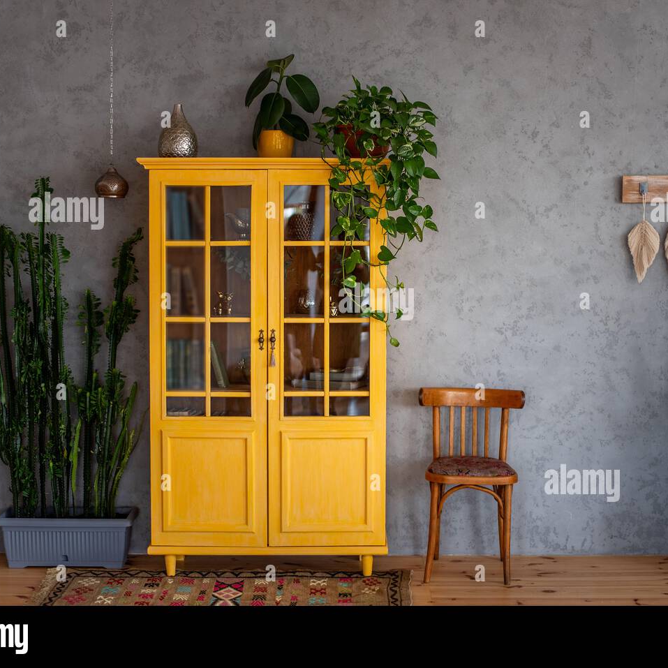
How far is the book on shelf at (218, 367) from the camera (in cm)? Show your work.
Endpoints: (211, 340), (227, 388)
Real size: about 22.0 cm
Apparent size = sqrt((227 - 211)^2 + (388 - 340)^2) = 51 px
Focal length: about 800 px
Distance from the camera = focal length * real size / apparent size = 800 * 22.0 / 51 = 345.1 cm
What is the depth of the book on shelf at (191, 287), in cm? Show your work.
Endpoints: (189, 265), (189, 316)
Real size: about 22.2 cm
Apparent size = 316 - 265 = 51 px
Distance from the camera = focal length * real size / apparent size = 800 * 22.2 / 51 = 348.2 cm
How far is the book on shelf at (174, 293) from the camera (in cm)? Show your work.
Endpoints: (174, 265), (173, 315)
Real size: about 21.6 cm
Apparent size = sqrt((174 - 173)^2 + (315 - 265)^2) = 50 px
Distance from the camera = focal length * real size / apparent size = 800 * 21.6 / 50 = 345.6 cm
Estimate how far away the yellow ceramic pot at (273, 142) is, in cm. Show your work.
Endpoints: (257, 144), (294, 144)
Real size: about 16.7 cm
Apparent size = 294 - 257 = 37 px
Distance from the camera = focal length * real size / apparent size = 800 * 16.7 / 37 = 361.1 cm
